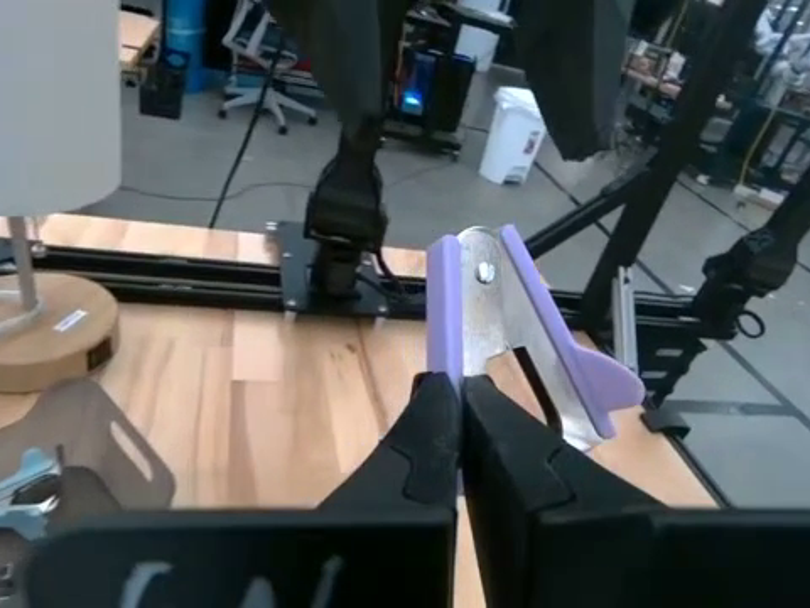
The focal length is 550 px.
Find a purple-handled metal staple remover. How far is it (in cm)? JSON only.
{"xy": [493, 313], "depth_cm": 12.3}
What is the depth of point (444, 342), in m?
0.11
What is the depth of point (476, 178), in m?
3.85
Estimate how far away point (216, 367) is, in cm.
53.9
